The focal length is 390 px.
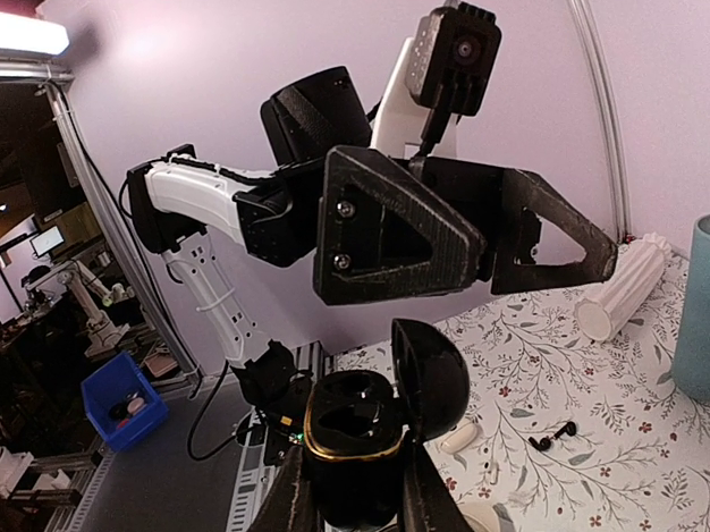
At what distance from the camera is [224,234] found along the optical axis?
0.72 metres

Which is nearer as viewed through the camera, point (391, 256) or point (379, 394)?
point (379, 394)

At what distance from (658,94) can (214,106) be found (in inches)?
31.25

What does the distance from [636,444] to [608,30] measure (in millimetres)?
702

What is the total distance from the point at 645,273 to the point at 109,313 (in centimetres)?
155.1

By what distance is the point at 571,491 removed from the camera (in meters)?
0.33

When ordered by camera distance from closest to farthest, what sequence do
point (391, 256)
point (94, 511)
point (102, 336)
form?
point (391, 256) < point (94, 511) < point (102, 336)

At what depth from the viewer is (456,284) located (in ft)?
0.35

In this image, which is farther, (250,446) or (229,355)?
(250,446)

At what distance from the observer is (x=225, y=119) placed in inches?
24.73

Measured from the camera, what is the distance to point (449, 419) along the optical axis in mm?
89

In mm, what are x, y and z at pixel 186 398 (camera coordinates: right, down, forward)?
(-367, 290, 756)

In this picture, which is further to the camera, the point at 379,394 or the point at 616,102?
the point at 616,102

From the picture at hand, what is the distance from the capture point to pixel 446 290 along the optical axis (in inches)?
4.39

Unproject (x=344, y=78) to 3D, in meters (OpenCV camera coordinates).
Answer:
(-0.007, -0.122, 0.233)

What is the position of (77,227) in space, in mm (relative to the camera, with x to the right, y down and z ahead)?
(-2925, -401, 3349)

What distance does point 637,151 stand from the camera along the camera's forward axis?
60.8cm

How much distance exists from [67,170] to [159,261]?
343mm

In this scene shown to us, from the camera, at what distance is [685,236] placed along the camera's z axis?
54.4 centimetres

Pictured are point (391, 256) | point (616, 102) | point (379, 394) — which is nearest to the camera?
point (379, 394)

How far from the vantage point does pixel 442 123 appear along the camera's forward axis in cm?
17.8

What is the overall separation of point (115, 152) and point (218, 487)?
0.63 meters

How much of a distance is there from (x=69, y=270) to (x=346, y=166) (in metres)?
1.18
